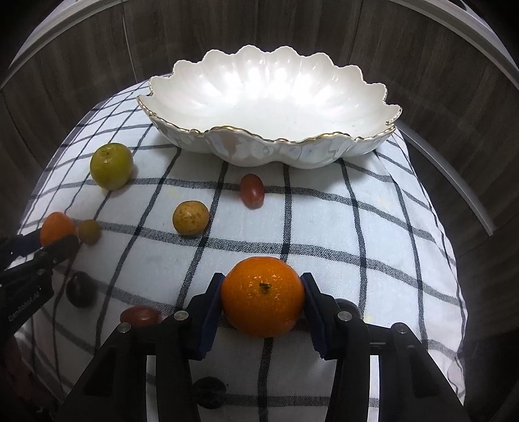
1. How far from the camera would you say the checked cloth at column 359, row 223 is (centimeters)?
The checked cloth at column 359, row 223 sits about 15.2 centimeters away.
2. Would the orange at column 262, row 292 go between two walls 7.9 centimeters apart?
Yes
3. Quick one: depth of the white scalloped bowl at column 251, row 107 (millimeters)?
It's roughly 227 millimeters from the lens.
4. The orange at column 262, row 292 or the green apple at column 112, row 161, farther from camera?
My answer is the green apple.
